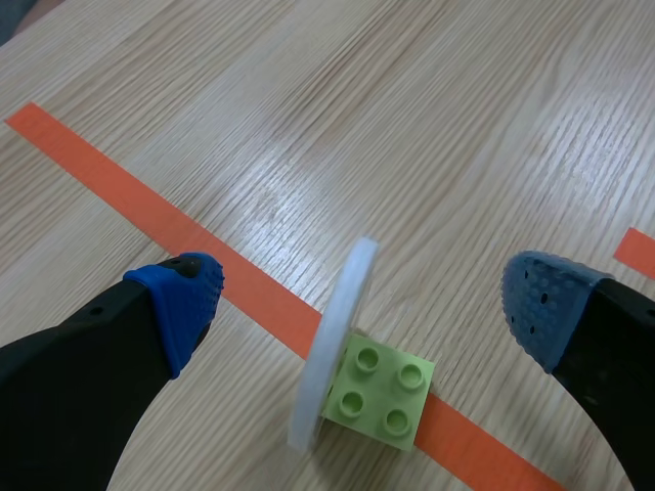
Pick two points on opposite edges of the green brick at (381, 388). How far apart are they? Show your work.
Physical span ~ 3.2 cm
Edges: (365, 434), (396, 350)
Apparent span = sqrt((396 - 365)**2 + (434 - 350)**2) = 90 px
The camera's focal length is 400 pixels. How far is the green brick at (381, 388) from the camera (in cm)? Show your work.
Depth = focal length * physical span / apparent span = 400 * 3.2 / 90 = 14.2 cm
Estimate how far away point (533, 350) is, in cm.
10.3
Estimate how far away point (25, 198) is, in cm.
22.4
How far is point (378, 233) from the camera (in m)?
0.194
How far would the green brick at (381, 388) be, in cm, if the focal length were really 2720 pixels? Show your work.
Depth = focal length * physical span / apparent span = 2720 * 3.2 / 90 = 96.7 cm
